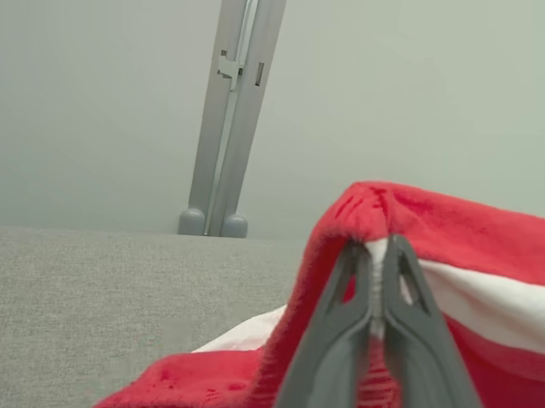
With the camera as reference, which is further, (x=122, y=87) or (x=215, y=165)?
(x=215, y=165)

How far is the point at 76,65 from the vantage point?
2.104 ft

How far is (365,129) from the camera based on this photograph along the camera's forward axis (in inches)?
30.19

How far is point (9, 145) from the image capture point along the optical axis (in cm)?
67.2

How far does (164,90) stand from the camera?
2.230 ft

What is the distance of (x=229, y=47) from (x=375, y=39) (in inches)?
9.03

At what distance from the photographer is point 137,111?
685 mm

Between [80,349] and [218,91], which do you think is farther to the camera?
[218,91]

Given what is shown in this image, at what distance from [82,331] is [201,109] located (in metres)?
0.45

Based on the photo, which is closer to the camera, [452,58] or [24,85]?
[24,85]

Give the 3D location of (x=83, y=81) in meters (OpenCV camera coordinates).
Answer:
(-0.248, -0.164, 0.652)

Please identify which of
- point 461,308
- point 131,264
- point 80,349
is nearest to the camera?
point 461,308

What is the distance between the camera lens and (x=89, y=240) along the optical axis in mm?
431

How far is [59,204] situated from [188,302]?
1.455ft

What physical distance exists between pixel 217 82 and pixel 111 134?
170mm

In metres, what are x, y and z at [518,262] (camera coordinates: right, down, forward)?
(0.069, 0.016, 0.112)

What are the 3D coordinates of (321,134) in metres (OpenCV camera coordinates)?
(0.085, -0.120, 0.755)

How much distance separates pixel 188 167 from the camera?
742 millimetres

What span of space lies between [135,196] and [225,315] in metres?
0.44

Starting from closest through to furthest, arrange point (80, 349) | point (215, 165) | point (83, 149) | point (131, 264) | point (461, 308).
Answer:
point (461, 308), point (80, 349), point (131, 264), point (83, 149), point (215, 165)

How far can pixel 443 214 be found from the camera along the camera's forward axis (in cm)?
11.6

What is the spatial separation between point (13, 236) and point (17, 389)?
180mm

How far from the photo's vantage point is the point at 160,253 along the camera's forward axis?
1.408 ft
